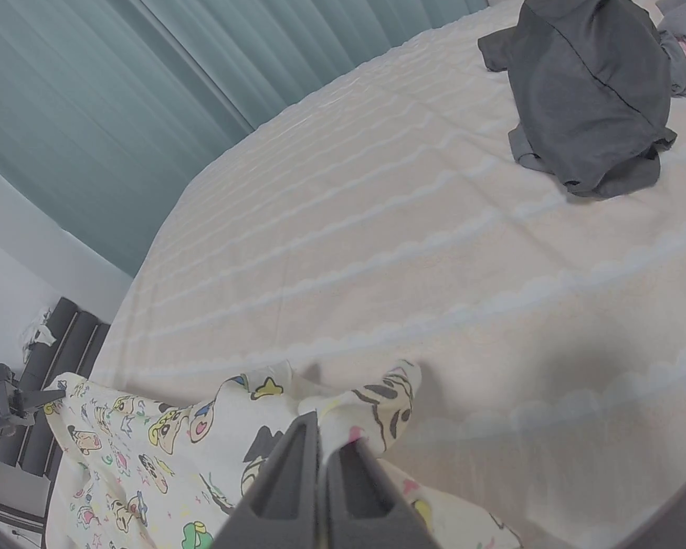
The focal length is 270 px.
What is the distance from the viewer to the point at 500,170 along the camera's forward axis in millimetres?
242

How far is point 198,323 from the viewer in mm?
360

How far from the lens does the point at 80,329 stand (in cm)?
136.0

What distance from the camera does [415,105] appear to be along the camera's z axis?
0.414 m

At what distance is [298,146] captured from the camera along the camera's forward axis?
588 mm

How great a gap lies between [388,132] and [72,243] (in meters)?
2.367

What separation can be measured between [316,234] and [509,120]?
27.8 centimetres

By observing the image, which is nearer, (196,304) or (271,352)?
(271,352)

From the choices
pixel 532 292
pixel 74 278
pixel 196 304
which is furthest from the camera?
pixel 74 278

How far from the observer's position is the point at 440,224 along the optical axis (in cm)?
24.6

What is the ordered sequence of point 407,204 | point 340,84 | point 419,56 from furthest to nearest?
point 340,84
point 419,56
point 407,204

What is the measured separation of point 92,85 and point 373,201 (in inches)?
65.39

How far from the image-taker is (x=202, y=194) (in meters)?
0.823

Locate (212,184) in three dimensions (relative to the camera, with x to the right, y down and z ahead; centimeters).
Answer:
(-43.8, -30.7, 82.9)

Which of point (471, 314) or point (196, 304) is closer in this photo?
point (471, 314)

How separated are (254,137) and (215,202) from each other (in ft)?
1.258

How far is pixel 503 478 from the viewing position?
0.117 m

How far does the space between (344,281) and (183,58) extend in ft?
4.476

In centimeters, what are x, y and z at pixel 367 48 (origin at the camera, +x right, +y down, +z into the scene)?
(12.8, -98.2, 97.8)

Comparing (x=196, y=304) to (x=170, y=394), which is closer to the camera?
(x=170, y=394)

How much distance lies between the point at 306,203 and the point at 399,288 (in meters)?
0.229

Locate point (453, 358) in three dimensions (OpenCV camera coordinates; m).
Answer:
(0.075, 0.056, 0.174)

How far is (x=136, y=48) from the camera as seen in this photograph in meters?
0.801
